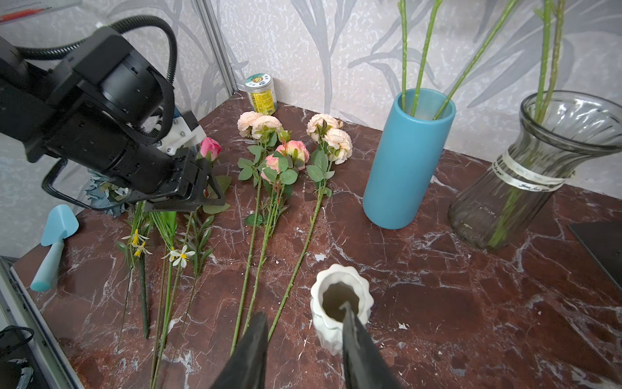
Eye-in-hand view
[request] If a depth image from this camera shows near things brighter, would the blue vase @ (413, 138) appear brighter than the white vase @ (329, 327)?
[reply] No
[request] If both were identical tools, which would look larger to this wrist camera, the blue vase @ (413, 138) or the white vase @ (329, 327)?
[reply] The white vase
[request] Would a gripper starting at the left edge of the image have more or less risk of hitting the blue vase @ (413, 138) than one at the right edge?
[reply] Less
